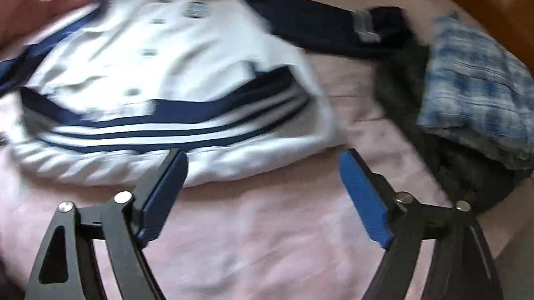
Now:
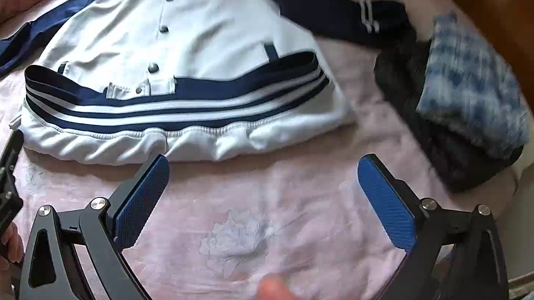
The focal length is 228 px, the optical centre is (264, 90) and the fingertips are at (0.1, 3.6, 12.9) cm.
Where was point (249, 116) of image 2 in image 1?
[220, 139]
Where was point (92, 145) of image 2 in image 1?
[68, 164]
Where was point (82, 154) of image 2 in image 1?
[59, 172]
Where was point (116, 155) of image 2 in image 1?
[89, 175]
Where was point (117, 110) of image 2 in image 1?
[94, 131]
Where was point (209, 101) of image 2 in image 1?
[182, 124]
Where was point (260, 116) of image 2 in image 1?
[233, 140]
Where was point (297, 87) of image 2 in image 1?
[273, 107]
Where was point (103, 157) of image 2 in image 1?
[76, 177]
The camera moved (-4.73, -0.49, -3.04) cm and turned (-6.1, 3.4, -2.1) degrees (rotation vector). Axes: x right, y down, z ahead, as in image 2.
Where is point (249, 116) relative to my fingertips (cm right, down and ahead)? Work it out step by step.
In image 1: (220, 139)
Lens distortion: small
Without the rotation = (220, 139) rotated by (6.1, -3.4, 2.1) degrees = (205, 113)
Parallax in x = 205 - 249 = -44 px
Pixels from centre = 205 - 264 = -59 px
Depth = (focal length · move right - pixels from centre · move ahead) / parallax = (228 · (-4.73) - (-59) · (-3.04)) / (-44) = (-1078.44 - 179.36) / (-44) = -1257.8 / (-44) = 28.6 cm
Right of the camera = (x - centre x) · depth / focal length = (249 - 264) · 28.6 / 228 = -1.9 cm
Down from the camera = (y - centre y) · depth / focal length = (116 - 90) · 28.6 / 228 = 3.3 cm
From the fingertips = (right, down, depth) - fingertips = (-1.9, 3.3, 28.6) - (0.1, 3.6, 12.9) = (-2.0, -0.3, 15.7) cm
Between the fingers? no
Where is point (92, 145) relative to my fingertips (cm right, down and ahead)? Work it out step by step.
In image 1: (68, 164)
Lens distortion: too large to triangulate
Estimated depth ≈ 21.9 cm
Right of the camera ≈ -21.6 cm
Down from the camera ≈ 7.0 cm
From the fingertips = (right, down, depth) - fingertips = (-21.6, 7.0, 21.9) - (0.1, 3.6, 12.9) = (-21.7, 3.4, 9.0) cm
Between the fingers? no
